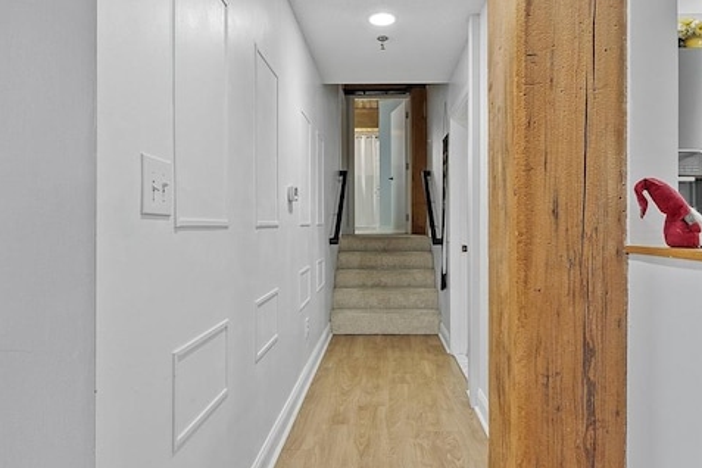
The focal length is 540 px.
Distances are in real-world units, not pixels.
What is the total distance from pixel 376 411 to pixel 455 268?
189 centimetres

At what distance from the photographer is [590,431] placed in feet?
3.46

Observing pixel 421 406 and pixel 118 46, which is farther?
pixel 421 406

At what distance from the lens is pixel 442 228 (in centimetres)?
575

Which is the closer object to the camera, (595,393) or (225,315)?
(595,393)

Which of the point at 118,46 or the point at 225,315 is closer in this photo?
the point at 118,46

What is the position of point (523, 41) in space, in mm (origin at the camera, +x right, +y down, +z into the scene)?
(352, -393, 1071)

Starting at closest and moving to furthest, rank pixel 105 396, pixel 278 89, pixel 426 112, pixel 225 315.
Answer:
pixel 105 396 < pixel 225 315 < pixel 278 89 < pixel 426 112

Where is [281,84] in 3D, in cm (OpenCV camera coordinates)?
(-36, -80, 288)

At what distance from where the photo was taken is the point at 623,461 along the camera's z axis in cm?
106

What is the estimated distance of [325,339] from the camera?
4943 millimetres

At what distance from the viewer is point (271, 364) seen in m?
2.59

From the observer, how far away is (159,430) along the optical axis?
131 cm

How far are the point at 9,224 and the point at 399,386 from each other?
321 cm

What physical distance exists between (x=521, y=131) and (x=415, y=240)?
5144mm

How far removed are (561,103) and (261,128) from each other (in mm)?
1536

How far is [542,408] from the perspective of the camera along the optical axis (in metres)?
1.07

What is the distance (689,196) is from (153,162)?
1889 mm

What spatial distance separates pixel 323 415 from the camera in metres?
3.23

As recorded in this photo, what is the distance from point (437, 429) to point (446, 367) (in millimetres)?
1236

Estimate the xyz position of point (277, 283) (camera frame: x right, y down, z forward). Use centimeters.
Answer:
(-36, 24, 274)

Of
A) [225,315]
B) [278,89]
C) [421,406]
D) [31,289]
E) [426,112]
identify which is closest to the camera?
[31,289]

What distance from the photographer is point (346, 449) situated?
108 inches
